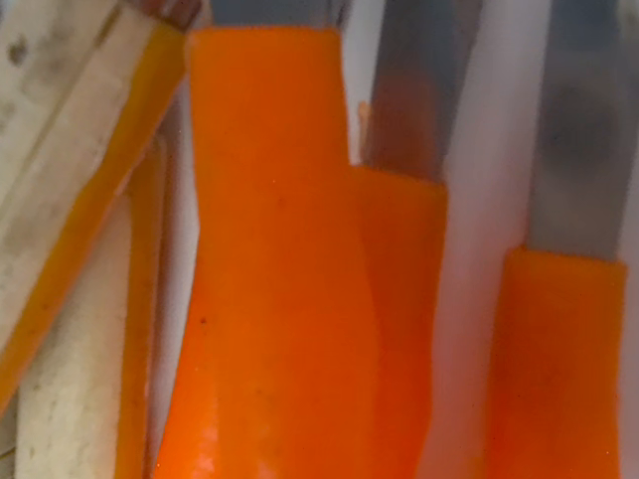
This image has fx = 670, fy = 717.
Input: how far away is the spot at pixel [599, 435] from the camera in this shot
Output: About 3.6 in.
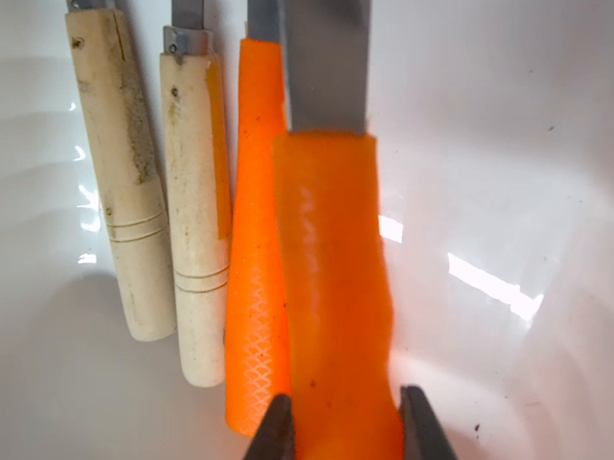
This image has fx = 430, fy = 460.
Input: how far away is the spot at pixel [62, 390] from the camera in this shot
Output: About 8.0 in.
